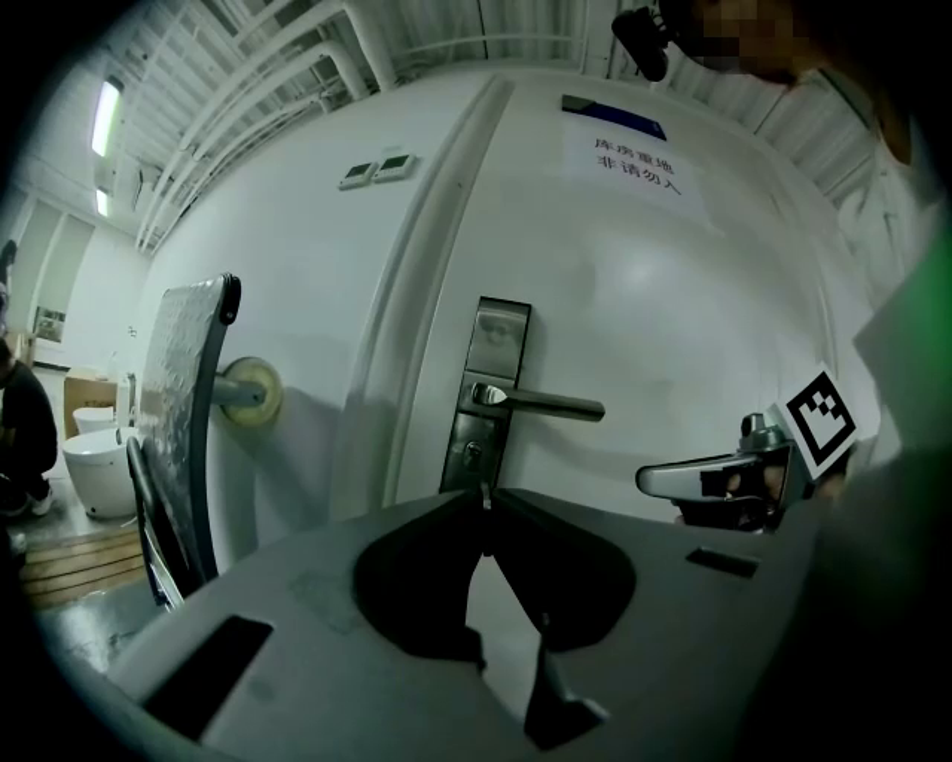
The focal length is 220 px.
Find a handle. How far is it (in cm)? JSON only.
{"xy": [487, 395], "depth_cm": 22.2}
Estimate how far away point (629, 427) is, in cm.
25.5
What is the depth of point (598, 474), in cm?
25.5
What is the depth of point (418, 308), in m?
0.31
